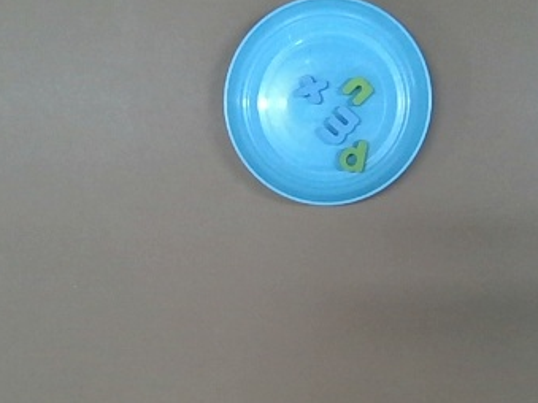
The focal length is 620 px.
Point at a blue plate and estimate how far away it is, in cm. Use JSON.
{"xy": [327, 92], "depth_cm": 60.8}
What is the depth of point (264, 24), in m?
0.589
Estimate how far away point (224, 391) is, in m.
0.656
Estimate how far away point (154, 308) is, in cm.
64.8
